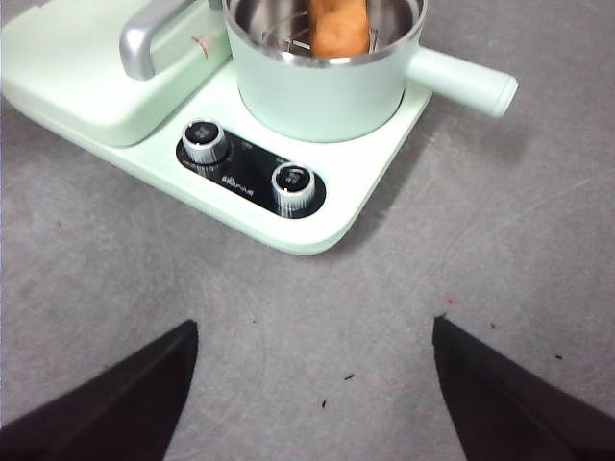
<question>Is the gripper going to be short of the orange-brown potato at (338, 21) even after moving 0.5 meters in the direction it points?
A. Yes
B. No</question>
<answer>B</answer>
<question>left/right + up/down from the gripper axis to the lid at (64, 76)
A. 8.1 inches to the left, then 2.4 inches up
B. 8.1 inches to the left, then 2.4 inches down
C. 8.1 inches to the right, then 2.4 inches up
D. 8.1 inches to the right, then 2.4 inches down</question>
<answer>A</answer>
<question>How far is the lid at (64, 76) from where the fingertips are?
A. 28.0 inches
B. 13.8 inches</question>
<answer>B</answer>
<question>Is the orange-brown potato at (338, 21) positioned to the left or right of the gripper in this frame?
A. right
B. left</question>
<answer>A</answer>
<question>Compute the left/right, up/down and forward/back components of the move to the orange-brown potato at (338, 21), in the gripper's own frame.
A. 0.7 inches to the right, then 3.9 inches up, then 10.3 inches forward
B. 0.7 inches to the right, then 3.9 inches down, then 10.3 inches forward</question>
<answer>A</answer>
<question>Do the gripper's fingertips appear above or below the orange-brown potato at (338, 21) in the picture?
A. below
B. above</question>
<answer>A</answer>
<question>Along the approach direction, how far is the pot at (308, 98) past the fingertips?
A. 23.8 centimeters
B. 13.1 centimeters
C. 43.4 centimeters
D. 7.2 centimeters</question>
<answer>A</answer>
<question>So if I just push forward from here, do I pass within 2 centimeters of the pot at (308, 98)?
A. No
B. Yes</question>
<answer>A</answer>
